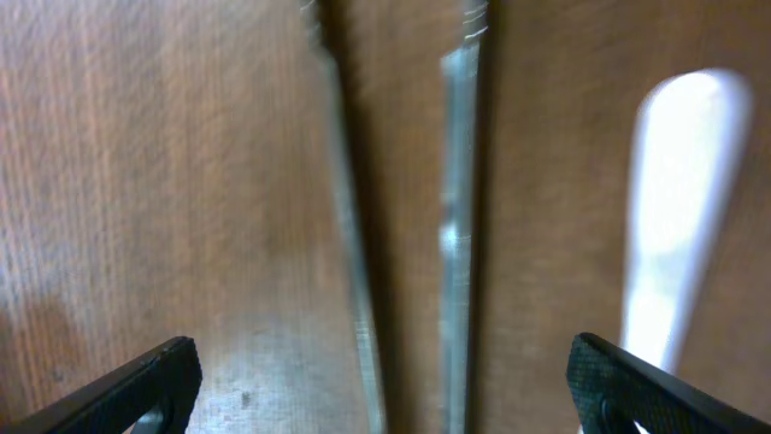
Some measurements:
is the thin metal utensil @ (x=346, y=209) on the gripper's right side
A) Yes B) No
B)
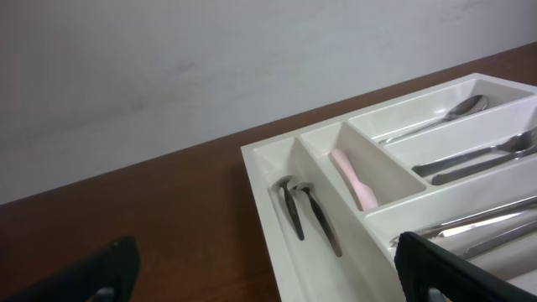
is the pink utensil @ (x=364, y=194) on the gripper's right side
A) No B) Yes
B)
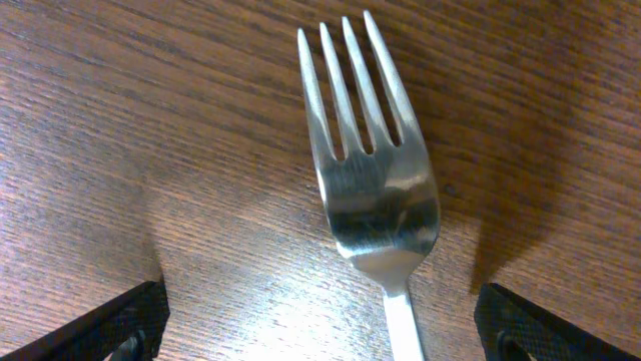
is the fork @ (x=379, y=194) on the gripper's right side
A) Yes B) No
A)
